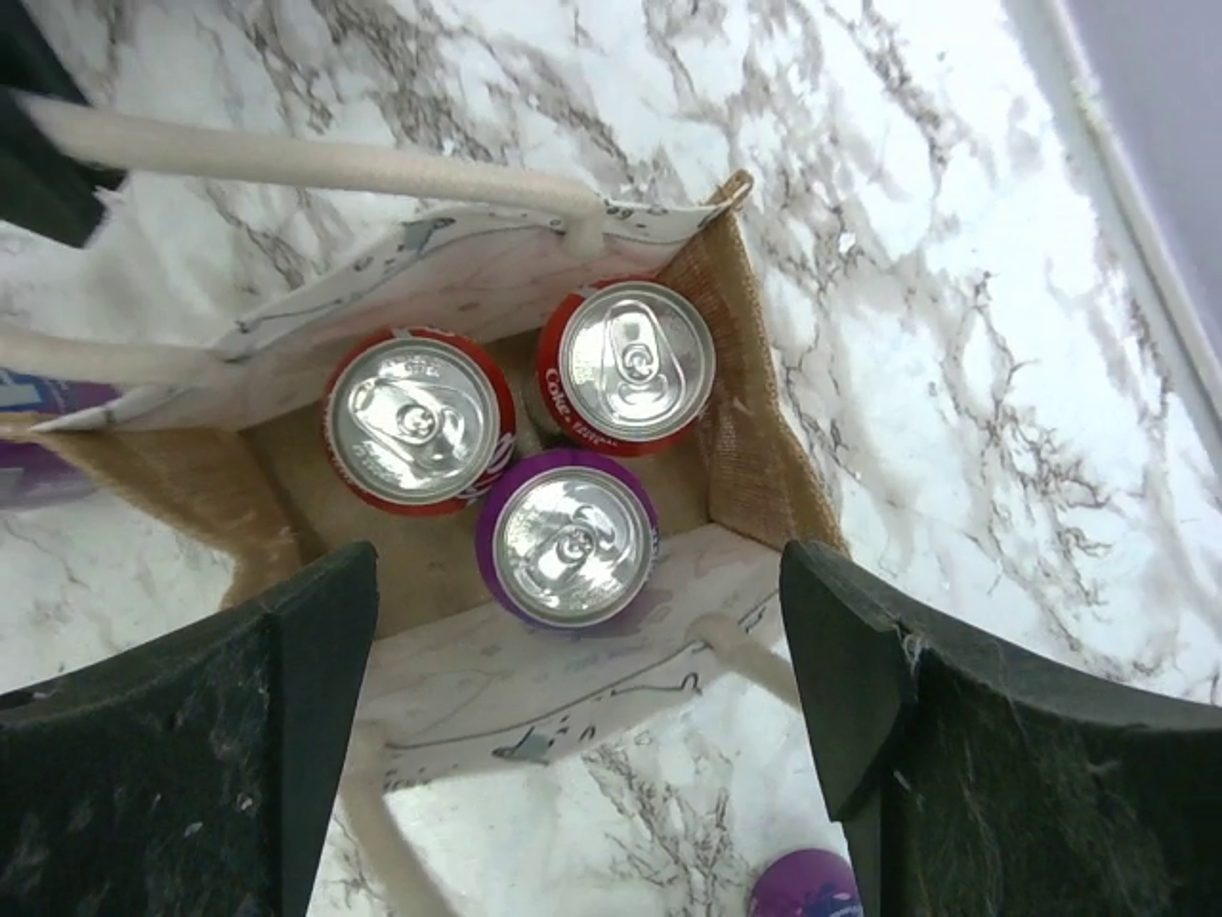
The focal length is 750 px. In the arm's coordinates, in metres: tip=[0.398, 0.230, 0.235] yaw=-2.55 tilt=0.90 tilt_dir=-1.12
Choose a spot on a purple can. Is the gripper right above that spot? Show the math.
Purple can: at (569, 543)
Where the gripper would land: (535, 518)
Offset right in the image ≈ 0.012 m
Offset up in the image ≈ -0.009 m
Image right, in the arm's axes = (cos(yaw), sin(yaw)) = (cos(-2.55), sin(-2.55)) = (-0.830, -0.558)
Image up, in the arm's axes = (-sin(yaw), cos(yaw)) = (0.558, -0.830)
Move = offset right × image right + offset up × image up = 0.012 × (-0.830, -0.558) + (-0.009) × (0.558, -0.830) = (-0.015, 0.001) m
Target = tip + move = (0.398, 0.230) + (-0.015, 0.001) = (0.383, 0.231) m
Distance to move = √((-0.015)² + 0.001²) = 0.015 m
Lined up (within 0.02 m)? 0.015 < 0.02, so yes
